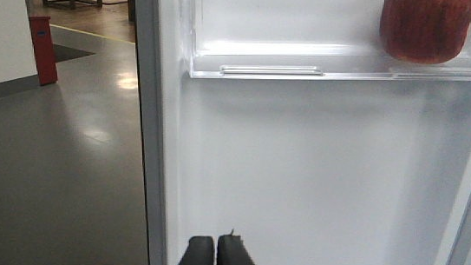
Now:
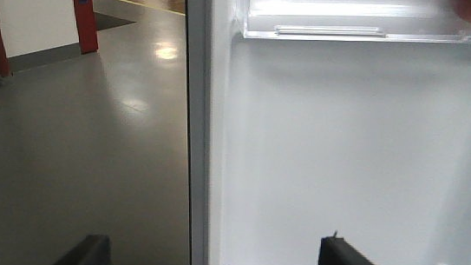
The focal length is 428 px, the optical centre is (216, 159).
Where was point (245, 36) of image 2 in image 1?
[191, 76]
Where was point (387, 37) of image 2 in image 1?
[324, 76]
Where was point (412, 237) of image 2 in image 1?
[365, 260]
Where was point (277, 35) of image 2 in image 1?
[222, 74]
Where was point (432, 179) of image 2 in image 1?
[379, 204]
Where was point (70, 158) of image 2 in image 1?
[29, 193]
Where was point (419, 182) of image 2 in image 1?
[367, 207]
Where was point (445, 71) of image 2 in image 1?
[382, 103]
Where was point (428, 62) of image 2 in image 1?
[366, 96]
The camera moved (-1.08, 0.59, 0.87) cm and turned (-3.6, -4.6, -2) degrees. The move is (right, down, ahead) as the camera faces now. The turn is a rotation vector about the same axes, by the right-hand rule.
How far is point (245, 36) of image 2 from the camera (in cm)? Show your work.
In image 1: (191, 76)
Lens distortion: small
Corrected for the turn = (191, 76) rotated by (3.6, 4.6, 2) degrees = (229, 48)
Shift in x = 229 - 245 = -16 px
Pixels from centre = 229 - 216 = 13 px
Depth = (focal length * move right - pixels from centre * move ahead) / shift = (428 * (-1.08) - 13 * 0.87) / (-16) = (-462.24 - 11.31) / (-16) = -473.55 / (-16) = 29.6 cm
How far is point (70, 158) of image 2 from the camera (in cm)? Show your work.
In image 1: (29, 193)
Lens distortion: small
Corrected for the turn = (29, 193) rotated by (3.6, 4.6, 2) degrees = (68, 160)
Shift in x = 68 - 70 = -2 px, too small to triangulate
Estimated depth ~ 219.5 cm
